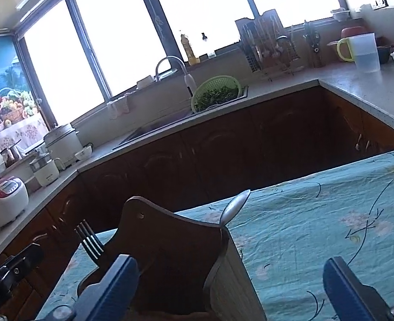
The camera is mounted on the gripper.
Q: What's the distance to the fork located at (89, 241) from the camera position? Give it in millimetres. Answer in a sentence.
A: From the lens, the fork located at (89, 241) is about 244 mm away.
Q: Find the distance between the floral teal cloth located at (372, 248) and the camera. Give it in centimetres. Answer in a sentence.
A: The distance between the lens and the floral teal cloth located at (372, 248) is 25.8 cm.
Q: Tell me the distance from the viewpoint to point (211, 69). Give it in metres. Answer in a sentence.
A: The estimated depth of point (211, 69) from the camera is 1.644 m.
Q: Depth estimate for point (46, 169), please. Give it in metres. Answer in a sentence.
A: From where the picture was taken, point (46, 169) is about 1.492 m away.
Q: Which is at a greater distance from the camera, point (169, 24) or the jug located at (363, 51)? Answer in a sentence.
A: Given point (169, 24) and the jug located at (363, 51), the farther one from the lens is point (169, 24).
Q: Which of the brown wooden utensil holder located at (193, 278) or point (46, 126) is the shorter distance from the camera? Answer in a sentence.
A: When the brown wooden utensil holder located at (193, 278) and point (46, 126) are compared by distance to the camera, the closer is the brown wooden utensil holder located at (193, 278).
